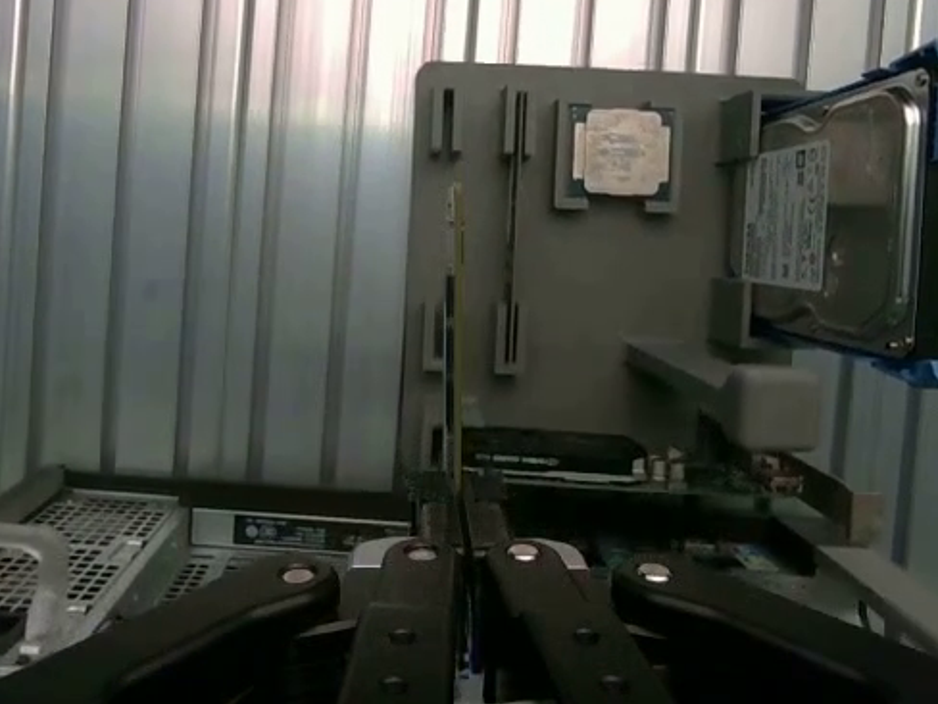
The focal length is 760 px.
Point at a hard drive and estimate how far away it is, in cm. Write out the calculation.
Pixel: (856, 239)
Edge pixels: (850, 350), (867, 83)
Apparent size = √((867 - 850)² + (350 - 83)²) = 268 px
Real size ≈ 10.2 cm
Distance = focal length × real size / apparent size = 760 × 10.2 / 268 = 28.9 cm
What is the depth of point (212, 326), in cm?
40.3
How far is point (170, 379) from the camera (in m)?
0.404
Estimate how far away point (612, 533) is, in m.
0.391
